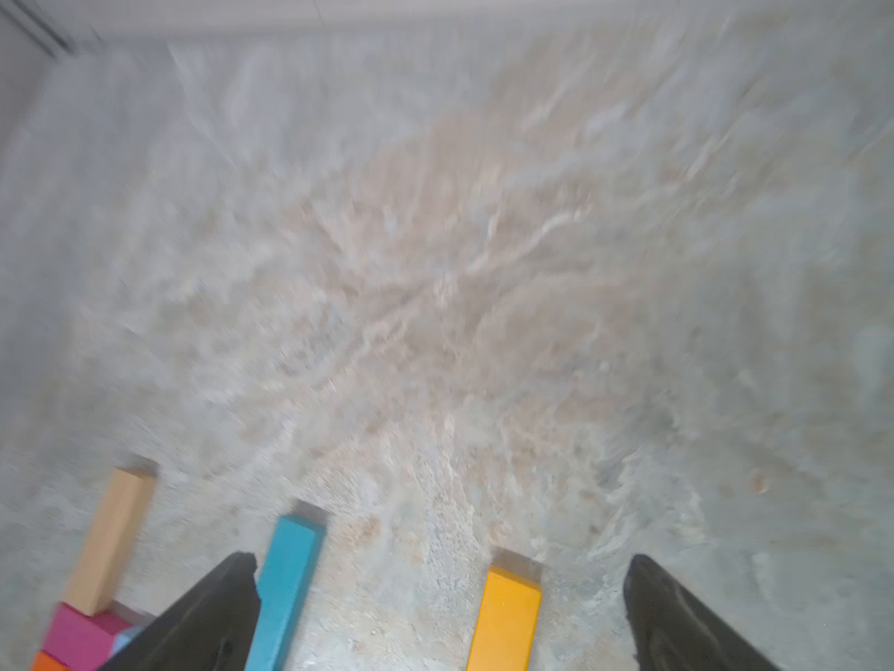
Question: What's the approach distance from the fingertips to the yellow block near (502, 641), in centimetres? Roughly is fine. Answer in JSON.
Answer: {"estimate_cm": 5}

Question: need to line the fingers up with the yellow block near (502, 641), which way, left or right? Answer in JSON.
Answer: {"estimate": "right"}

